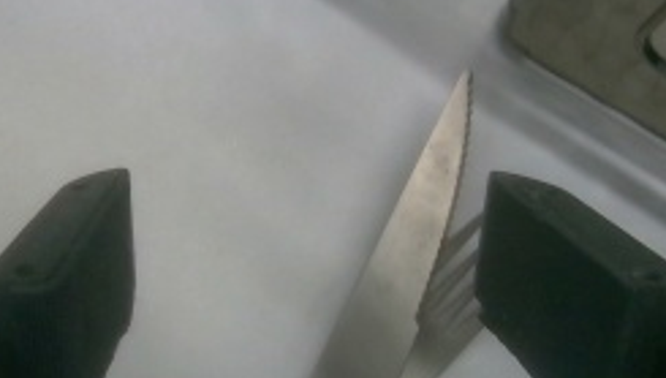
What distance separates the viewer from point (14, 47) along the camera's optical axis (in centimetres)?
19.3

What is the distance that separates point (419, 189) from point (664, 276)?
11.2cm

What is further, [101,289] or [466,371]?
[466,371]

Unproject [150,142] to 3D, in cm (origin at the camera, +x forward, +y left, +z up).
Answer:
(18.6, 6.0, 1.5)

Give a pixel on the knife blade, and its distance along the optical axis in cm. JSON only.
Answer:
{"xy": [390, 292], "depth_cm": 17.8}

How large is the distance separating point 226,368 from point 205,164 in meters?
0.06

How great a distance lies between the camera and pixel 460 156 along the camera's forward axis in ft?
0.61

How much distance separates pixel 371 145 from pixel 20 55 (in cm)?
12.5

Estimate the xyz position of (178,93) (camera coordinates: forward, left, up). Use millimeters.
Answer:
(190, 52, 32)

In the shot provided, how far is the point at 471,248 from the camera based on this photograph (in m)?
0.18

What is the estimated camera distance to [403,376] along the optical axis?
172 mm

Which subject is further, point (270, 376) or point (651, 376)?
point (270, 376)

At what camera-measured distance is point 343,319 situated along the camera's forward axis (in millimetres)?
176

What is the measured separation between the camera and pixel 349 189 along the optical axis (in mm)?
184

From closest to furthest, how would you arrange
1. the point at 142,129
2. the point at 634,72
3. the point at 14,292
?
the point at 14,292 < the point at 634,72 < the point at 142,129

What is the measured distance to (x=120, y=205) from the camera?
0.09 meters

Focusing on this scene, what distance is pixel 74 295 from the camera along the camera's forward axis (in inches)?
2.68

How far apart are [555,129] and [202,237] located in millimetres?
113
